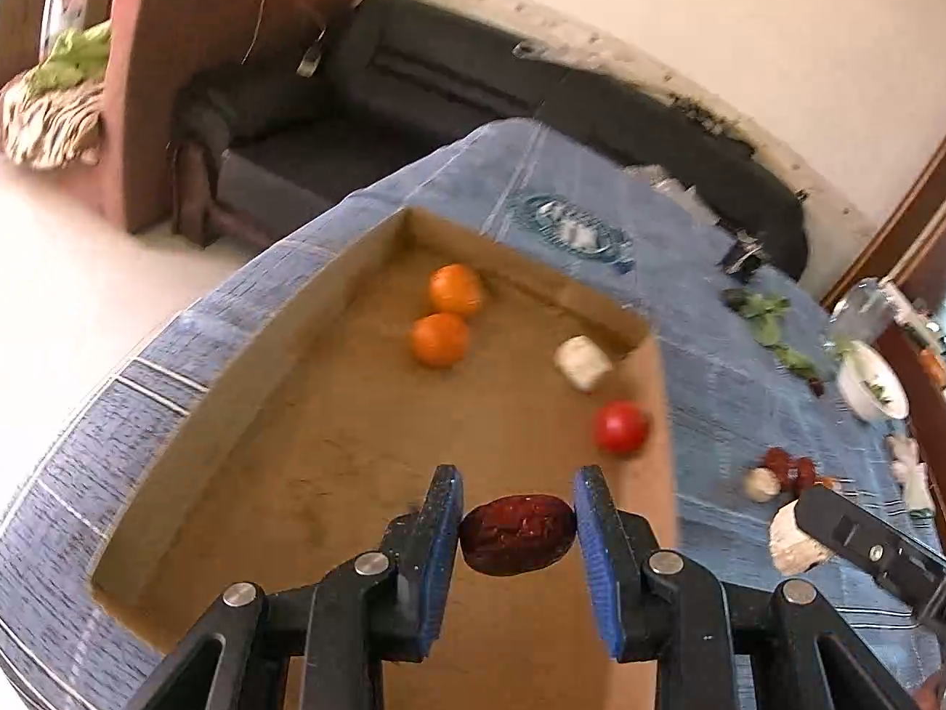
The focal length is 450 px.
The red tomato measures 3 centimeters across.
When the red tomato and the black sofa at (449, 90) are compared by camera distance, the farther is the black sofa.
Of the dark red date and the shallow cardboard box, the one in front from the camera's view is the dark red date.
